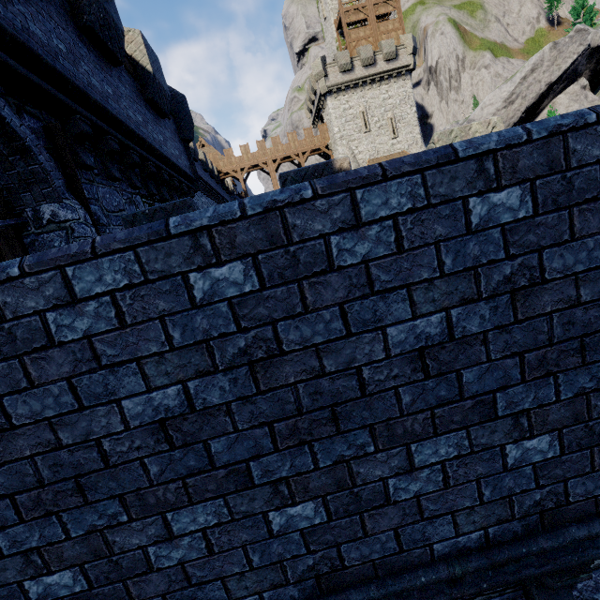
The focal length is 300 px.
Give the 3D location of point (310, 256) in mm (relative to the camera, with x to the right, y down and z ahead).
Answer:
(56, -227, 1565)

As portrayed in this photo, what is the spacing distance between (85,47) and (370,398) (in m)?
8.68

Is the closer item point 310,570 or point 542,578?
point 310,570

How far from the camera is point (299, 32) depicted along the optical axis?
244ft

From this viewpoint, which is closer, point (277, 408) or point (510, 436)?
point (277, 408)

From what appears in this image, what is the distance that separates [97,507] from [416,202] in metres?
2.47

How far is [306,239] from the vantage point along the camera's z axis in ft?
5.08

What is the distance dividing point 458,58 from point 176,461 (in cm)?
7323

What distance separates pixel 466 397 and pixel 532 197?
116 cm

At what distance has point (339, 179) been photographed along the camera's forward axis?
59.8 inches

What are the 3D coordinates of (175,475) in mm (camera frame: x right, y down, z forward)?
(-718, 1016, 1734)

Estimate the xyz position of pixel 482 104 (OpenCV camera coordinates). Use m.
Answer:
(22.57, -24.19, 37.12)

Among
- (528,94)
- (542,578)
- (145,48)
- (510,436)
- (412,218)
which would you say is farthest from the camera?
(528,94)

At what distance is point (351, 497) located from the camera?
183 cm

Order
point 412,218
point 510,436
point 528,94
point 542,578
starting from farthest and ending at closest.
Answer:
1. point 528,94
2. point 542,578
3. point 510,436
4. point 412,218

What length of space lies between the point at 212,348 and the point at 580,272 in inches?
82.0

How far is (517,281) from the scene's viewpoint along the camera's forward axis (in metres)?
1.66

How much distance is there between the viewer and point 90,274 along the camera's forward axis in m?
1.51

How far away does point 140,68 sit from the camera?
8.78 m

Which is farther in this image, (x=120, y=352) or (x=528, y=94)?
(x=528, y=94)

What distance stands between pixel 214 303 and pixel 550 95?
164 feet

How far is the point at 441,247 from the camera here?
1602mm

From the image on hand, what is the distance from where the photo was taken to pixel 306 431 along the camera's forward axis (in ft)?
5.70
